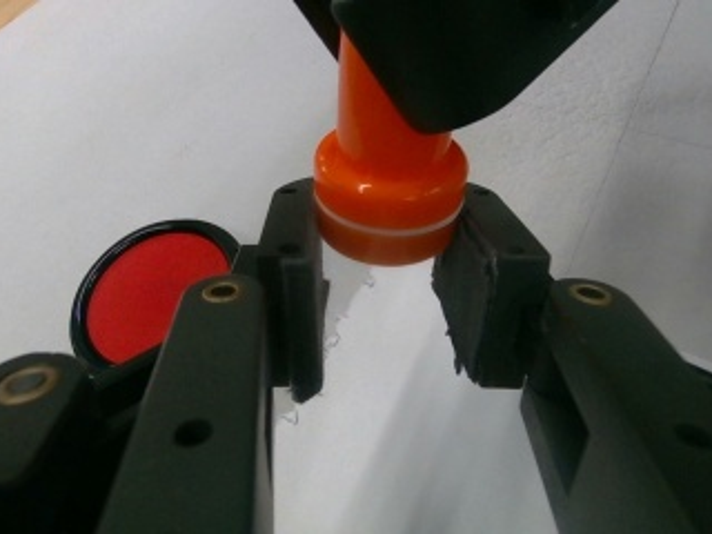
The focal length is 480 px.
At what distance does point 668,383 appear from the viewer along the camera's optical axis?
5.9cm

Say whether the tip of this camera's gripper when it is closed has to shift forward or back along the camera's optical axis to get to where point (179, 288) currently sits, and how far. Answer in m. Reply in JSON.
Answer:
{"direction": "forward", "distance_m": 0.069}

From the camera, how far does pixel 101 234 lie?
21.2cm

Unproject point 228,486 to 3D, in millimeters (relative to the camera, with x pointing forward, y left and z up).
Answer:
(45, 12, -21)

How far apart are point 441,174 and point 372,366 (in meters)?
0.093

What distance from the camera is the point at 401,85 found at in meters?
0.060

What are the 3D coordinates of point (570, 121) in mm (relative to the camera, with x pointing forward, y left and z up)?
(208, -92, 63)

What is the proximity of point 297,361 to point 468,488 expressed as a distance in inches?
3.28

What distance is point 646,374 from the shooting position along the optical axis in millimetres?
60

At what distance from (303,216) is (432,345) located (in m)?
0.086

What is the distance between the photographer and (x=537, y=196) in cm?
19.0

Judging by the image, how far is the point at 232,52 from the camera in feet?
0.889

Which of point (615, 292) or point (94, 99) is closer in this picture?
point (615, 292)

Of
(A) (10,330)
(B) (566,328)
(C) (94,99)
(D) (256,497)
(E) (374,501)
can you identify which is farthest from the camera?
(C) (94,99)

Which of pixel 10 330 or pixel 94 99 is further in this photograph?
pixel 94 99

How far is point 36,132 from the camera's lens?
259 millimetres

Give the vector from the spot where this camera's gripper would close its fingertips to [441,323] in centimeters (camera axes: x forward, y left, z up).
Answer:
(5.9, -2.7, -2.4)

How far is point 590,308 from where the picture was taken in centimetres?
7.4

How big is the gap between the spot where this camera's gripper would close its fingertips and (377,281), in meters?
0.073

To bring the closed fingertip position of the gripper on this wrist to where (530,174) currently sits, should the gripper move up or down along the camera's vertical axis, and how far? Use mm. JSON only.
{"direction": "up", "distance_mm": 33}

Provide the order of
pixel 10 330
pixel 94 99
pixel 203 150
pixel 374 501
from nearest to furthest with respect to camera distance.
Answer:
pixel 374 501
pixel 10 330
pixel 203 150
pixel 94 99

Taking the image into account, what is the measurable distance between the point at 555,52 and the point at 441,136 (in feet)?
0.075

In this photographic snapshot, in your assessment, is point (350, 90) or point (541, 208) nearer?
point (350, 90)

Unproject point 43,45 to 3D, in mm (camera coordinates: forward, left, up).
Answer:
(308, 203, 144)

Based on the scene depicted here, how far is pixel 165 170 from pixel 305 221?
16.2 cm

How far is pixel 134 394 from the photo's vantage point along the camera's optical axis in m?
0.072

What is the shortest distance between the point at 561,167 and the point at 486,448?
0.116 meters
